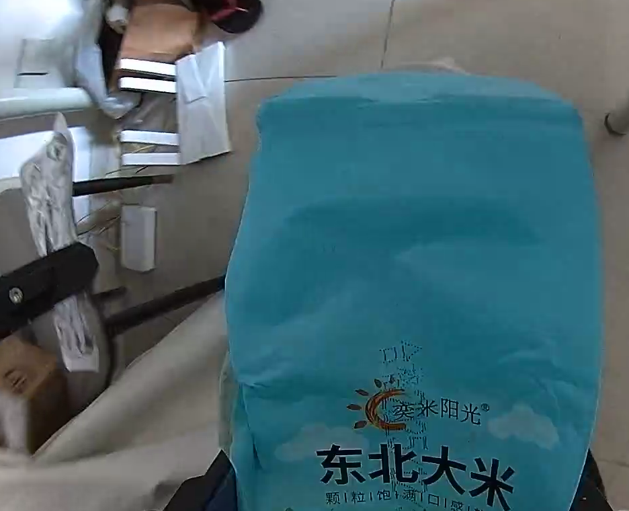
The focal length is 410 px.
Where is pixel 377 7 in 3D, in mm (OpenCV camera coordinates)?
(84, -428, 617)

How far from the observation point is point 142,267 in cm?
91.3

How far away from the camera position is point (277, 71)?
0.716 metres

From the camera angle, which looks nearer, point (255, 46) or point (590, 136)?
point (590, 136)

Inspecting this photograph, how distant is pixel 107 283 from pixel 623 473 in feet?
4.037

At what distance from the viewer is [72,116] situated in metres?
0.792

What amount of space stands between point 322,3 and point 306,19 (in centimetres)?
4.2

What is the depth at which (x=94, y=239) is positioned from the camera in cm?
95.7

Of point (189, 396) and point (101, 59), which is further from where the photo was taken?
point (101, 59)

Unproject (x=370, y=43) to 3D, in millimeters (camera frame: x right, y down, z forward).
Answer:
(77, -359, 631)

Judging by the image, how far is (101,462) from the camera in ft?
1.484

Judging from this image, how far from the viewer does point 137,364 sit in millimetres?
529

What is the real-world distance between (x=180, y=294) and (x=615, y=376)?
68.8 cm

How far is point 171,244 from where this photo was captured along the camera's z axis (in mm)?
891

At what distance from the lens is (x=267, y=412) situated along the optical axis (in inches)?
3.59

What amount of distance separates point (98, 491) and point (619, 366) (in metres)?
0.769

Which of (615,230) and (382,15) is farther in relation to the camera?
(382,15)
